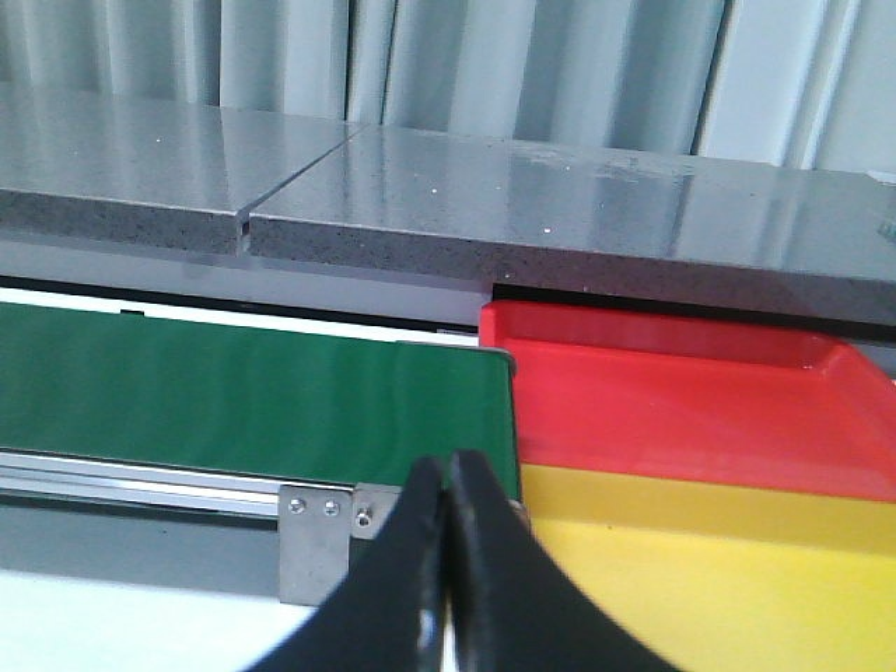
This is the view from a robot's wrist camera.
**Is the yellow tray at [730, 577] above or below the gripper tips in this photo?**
Below

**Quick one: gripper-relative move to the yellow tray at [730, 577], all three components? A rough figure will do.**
Right 15 cm / down 19 cm / forward 20 cm

